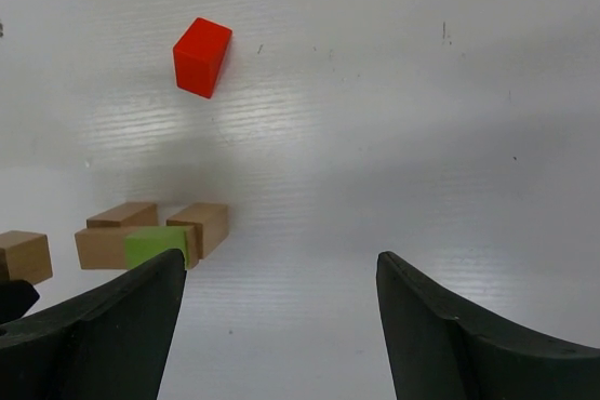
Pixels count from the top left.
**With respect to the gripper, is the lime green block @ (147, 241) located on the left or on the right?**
Left.

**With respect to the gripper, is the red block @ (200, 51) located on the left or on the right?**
Left.

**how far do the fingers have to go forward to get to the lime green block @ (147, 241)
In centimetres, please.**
4.9 centimetres.

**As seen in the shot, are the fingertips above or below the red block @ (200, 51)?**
Below.

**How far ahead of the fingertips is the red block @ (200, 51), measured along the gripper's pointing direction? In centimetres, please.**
16.2 centimetres.

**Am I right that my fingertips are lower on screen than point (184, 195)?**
Yes.

